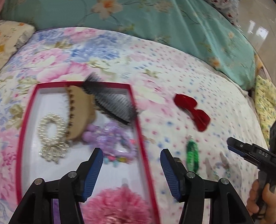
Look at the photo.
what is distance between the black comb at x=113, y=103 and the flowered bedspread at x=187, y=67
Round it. roughly 15 in
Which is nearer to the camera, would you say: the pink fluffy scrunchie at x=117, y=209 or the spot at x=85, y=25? That would be the pink fluffy scrunchie at x=117, y=209.
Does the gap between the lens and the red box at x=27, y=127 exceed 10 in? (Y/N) N
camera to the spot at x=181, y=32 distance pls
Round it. Maybe 16 in.
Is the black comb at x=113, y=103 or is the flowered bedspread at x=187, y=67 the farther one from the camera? The flowered bedspread sits farther back.
